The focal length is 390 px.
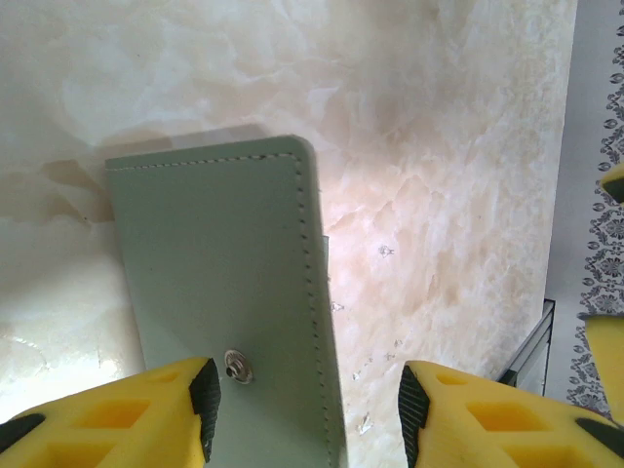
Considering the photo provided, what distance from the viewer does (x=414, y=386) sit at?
8.2 cm

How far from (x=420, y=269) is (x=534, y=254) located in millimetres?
316

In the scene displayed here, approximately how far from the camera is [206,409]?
85 millimetres

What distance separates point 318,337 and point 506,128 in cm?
36.3

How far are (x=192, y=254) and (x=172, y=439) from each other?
0.04m

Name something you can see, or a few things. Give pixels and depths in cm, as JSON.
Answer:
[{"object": "raised cover", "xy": [215, 253], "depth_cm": 8.8}]

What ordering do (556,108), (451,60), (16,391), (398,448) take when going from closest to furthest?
(16,391) < (451,60) < (398,448) < (556,108)

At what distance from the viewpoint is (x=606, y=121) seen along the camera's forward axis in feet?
1.73

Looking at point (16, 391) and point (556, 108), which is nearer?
point (16, 391)

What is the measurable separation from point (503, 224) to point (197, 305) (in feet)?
1.24

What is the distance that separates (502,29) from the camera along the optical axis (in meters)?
0.32

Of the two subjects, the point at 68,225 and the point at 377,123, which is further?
the point at 377,123

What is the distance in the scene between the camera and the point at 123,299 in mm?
126

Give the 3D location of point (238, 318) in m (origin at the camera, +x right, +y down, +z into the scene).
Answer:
(-0.016, 0.019, 0.089)

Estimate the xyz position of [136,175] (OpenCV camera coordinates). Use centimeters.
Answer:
(-4.5, -1.6, 10.2)

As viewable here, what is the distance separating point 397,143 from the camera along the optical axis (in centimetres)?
23.0

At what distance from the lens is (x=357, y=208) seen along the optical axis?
0.21 metres

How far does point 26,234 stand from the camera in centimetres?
10.5
